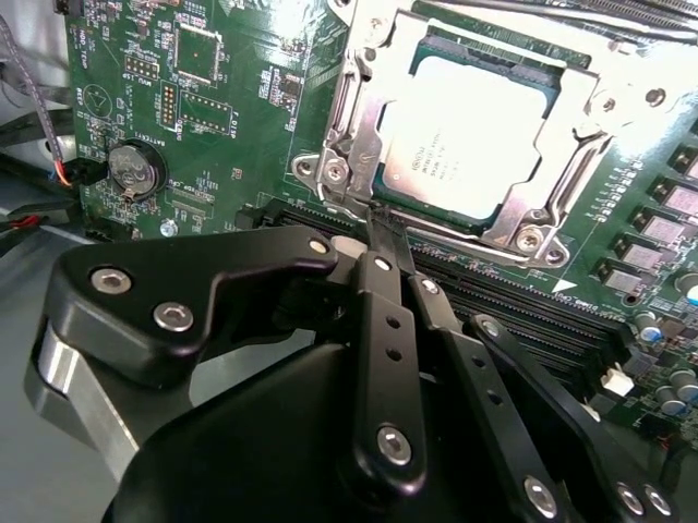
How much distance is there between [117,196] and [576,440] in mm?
186

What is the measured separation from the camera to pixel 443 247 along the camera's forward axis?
0.16 m

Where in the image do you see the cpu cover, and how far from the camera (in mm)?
(364, 120), 137 mm

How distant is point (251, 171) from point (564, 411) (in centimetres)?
12.7

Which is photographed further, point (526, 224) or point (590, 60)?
point (526, 224)

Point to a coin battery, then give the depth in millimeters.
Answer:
(134,170), 167 millimeters

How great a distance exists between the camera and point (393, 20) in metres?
0.12

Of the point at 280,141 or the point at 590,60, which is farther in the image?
the point at 280,141

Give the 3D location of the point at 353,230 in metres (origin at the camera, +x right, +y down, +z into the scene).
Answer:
(0.002, -0.010, 0.160)

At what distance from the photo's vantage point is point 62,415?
7.8 centimetres

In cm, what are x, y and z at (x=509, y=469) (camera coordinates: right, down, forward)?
(2.6, 3.4, 6.8)

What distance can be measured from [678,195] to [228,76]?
0.15m

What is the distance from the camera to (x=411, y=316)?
10.1cm

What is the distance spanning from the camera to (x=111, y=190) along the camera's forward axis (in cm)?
18.2

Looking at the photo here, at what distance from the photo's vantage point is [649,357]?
0.510ft

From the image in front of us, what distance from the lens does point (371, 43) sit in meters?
0.13

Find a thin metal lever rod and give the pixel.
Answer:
(567,16)

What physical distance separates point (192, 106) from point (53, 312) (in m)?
0.11

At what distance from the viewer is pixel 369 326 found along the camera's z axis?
9.0cm

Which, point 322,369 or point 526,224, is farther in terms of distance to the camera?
point 526,224
